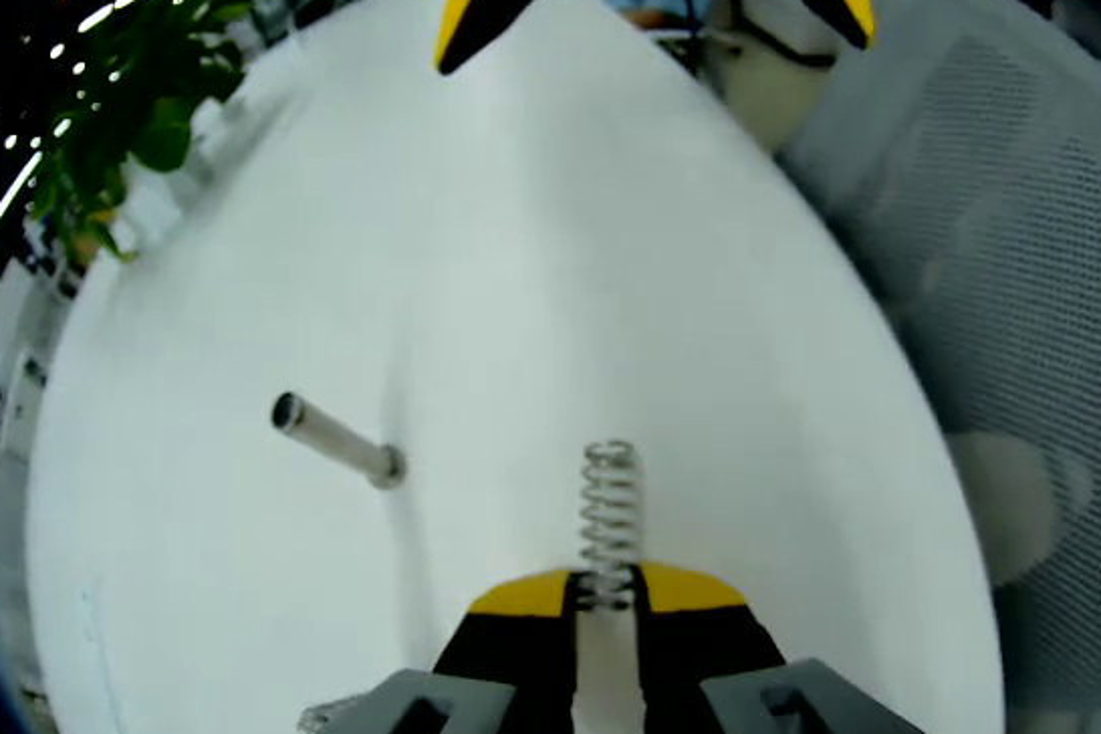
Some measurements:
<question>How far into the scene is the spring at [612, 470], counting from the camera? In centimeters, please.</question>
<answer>Estimated at 13.5 cm.</answer>
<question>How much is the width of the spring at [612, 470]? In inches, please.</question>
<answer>I'd estimate 0.7 in.</answer>
